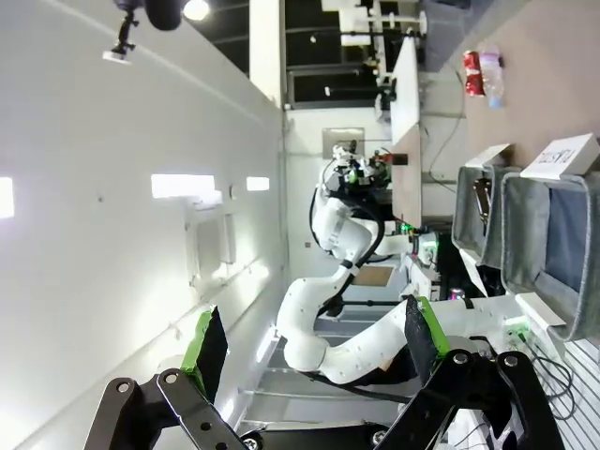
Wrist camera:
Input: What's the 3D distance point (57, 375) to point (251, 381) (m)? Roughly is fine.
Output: Roughly 3.09 m
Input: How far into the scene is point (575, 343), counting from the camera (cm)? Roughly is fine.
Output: Roughly 55 cm
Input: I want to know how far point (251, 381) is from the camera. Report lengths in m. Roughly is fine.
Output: Roughly 4.09 m
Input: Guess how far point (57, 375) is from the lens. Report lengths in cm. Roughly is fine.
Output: Roughly 130 cm
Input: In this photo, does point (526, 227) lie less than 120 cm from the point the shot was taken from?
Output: Yep
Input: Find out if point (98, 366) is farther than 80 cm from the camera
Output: Yep
